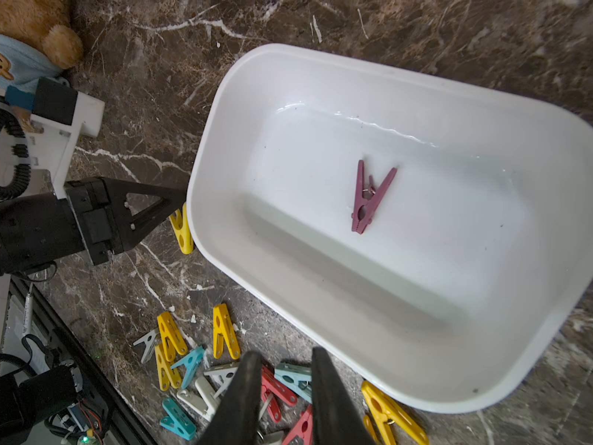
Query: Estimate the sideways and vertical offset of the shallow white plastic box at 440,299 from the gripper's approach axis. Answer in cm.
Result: It's 11.7 centimeters to the right and 4.6 centimeters down.
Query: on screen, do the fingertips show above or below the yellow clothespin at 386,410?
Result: The fingertips appear above the yellow clothespin at 386,410 in the picture.
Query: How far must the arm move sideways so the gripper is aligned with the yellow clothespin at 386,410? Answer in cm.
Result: I'd say 8.0 centimeters to the right.
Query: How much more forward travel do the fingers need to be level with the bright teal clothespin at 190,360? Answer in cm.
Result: It's 13.6 centimeters.
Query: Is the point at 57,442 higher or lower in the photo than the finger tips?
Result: The point at 57,442 is lower in the photo.
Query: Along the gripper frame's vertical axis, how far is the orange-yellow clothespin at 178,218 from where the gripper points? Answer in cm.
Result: The up/down offset of the orange-yellow clothespin at 178,218 from the tool axis, in the gripper's frame, is 4.2 centimeters down.
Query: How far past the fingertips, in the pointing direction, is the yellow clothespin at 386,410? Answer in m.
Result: That'd be 0.053 meters.
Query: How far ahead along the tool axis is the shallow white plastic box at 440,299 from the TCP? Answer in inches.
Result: Approximately 3.3 inches.
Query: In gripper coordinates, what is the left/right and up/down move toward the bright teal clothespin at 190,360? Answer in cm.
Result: Aligning the claw with the bright teal clothespin at 190,360 in the end effector's frame takes 11.6 centimeters to the left and 18.8 centimeters down.
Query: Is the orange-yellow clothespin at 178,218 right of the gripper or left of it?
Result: Left, as far as I can tell.
